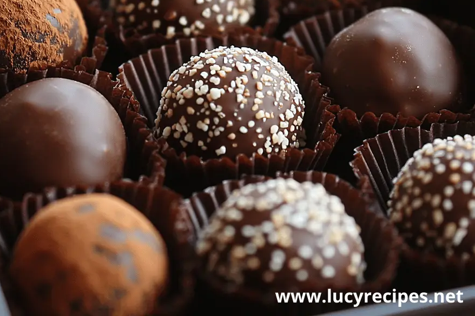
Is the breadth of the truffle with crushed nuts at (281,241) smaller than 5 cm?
yes

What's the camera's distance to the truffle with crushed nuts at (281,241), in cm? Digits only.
21.2

